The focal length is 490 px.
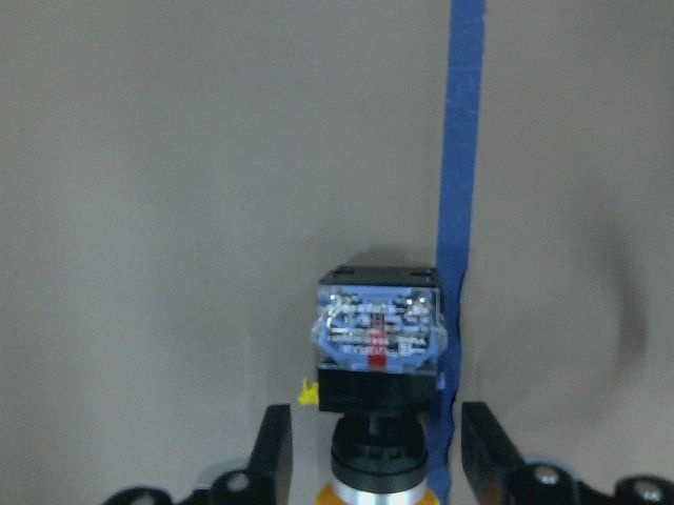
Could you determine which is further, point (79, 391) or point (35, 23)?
point (79, 391)

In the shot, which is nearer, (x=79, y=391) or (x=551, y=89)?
(x=551, y=89)

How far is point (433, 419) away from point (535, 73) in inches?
4.49

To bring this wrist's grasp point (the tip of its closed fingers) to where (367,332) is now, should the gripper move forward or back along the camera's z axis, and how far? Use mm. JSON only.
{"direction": "back", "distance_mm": 25}

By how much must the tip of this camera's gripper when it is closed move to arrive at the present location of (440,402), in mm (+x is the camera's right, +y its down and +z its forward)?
(22, -8, 3)

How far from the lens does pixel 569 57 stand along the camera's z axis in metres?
0.14

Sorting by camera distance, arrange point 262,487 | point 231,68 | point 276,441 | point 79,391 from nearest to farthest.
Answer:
point 262,487
point 276,441
point 231,68
point 79,391

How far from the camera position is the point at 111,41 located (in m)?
0.16

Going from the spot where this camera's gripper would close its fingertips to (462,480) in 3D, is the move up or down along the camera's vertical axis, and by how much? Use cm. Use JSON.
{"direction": "down", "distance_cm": 2.0}

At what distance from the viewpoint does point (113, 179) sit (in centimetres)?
17.1

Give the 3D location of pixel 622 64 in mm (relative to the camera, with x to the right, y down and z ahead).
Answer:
(80, -54, 138)

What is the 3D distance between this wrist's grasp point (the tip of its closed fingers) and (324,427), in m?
0.02

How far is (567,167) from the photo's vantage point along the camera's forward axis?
145 millimetres

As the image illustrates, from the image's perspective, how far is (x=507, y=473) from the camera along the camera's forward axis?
117mm

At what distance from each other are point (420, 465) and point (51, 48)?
18.3 cm

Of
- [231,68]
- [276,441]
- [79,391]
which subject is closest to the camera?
[276,441]

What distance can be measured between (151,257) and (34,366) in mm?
70

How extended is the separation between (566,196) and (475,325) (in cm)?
4.8

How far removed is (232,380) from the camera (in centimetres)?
17.5

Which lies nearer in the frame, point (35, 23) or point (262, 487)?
point (262, 487)

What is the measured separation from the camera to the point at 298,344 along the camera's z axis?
169 millimetres

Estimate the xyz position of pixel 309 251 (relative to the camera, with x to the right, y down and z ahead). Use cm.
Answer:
(-1.0, -0.1, 16.3)

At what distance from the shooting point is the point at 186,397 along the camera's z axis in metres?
0.18

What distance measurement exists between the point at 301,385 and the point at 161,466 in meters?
0.07

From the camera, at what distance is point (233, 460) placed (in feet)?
0.59

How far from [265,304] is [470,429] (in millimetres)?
77

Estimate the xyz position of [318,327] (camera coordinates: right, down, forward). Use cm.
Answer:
(-0.6, 2.1, 13.9)
